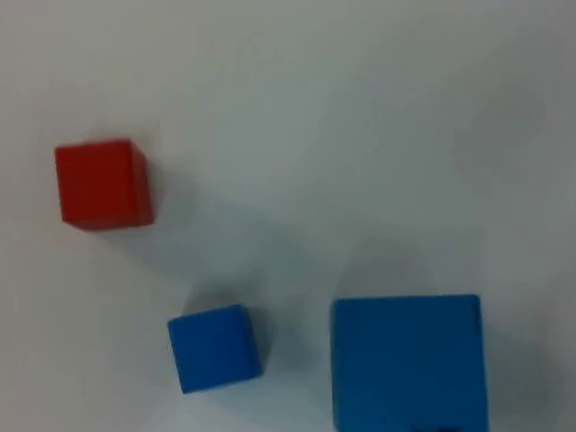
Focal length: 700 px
Would the small blue cube seen at (214, 347) go between two walls 2 cm apart? Yes or no? No.
Please work out how wide the red cube seen at (103, 183) is. 4 cm.
